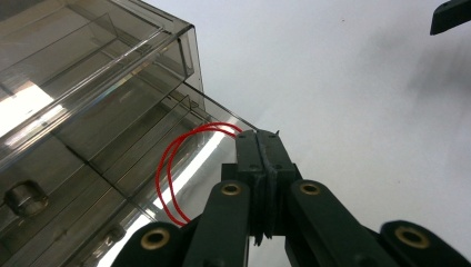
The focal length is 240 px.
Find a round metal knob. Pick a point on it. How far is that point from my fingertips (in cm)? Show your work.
Where the fingertips would meet: at (256, 149), depth ≈ 11.4 cm
Round metal knob: at (22, 198), depth ≈ 9.2 cm
Ahead = object depth - fingertip depth = 9.2 - 11.4 = -2.2 cm
Right of the fingertips ≈ -9.1 cm
Down from the fingertips ≈ 1.7 cm
Distance = √(ahead² + right² + down²) = √((-2.2)² + (-9.1)² + 1.7²) = 9.5 cm
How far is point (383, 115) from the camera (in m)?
0.23
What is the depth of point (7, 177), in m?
0.09
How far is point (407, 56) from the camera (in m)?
0.28
